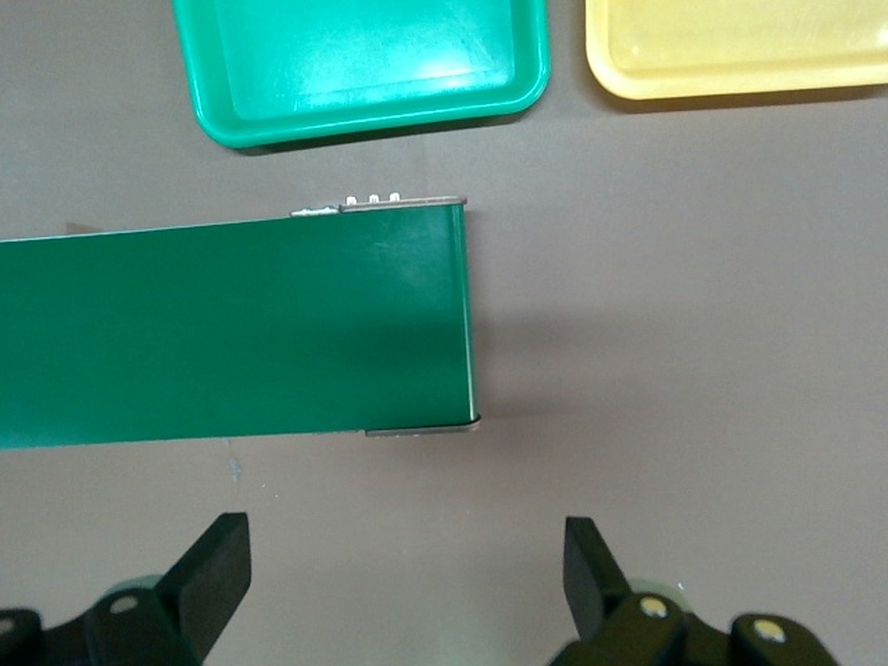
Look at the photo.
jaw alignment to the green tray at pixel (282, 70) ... Left: 10.9 centimetres; up: 22.7 centimetres.
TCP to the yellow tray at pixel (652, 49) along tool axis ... 24.4 centimetres.
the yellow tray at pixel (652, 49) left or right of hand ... Right.
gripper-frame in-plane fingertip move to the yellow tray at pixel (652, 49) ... Right: 16.0 centimetres; up: 23.7 centimetres.
